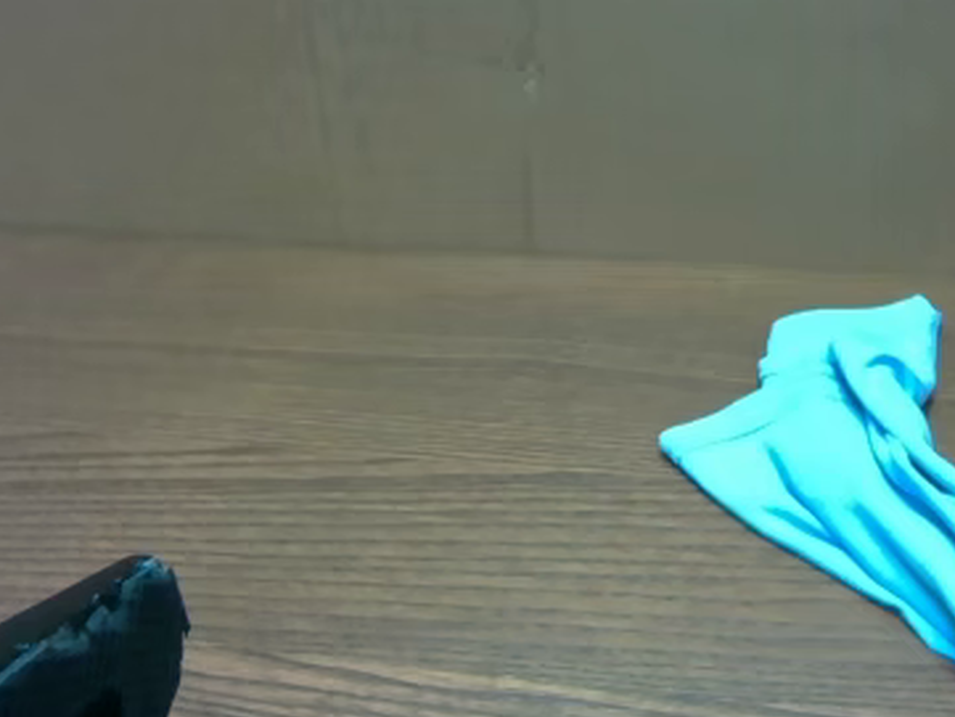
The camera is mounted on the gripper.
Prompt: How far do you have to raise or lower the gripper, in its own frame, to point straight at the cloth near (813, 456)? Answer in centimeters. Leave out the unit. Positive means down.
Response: 15.7

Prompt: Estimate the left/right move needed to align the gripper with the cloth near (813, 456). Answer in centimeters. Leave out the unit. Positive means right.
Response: 10.4

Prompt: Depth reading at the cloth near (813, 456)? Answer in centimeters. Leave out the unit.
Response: 38.6

